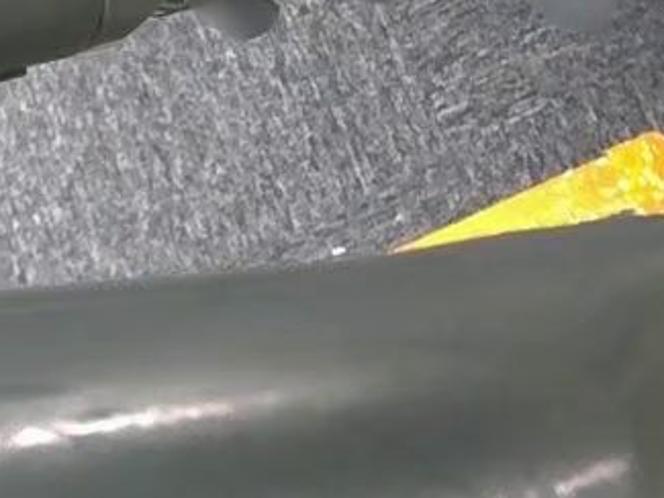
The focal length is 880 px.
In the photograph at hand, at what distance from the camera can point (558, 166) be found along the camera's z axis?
775 millimetres

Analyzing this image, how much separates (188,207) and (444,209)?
25.8cm

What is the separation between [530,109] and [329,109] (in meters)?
0.192

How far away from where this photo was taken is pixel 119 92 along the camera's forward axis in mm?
929

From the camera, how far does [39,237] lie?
0.935m

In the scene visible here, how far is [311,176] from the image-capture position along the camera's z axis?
84.9cm

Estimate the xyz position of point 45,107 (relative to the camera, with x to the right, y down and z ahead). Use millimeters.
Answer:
(-307, -153, 955)

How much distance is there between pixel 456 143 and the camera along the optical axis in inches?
31.80

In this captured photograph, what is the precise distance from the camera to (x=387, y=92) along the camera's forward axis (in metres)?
0.836

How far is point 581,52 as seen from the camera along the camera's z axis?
0.782m

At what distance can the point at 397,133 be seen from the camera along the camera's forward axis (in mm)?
827

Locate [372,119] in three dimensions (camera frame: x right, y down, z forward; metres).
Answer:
(0.040, -0.124, 0.837)

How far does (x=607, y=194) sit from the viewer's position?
75.9 centimetres

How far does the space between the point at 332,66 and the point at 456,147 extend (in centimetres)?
15.2

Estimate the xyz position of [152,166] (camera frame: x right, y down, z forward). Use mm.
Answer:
(-182, -85, 905)
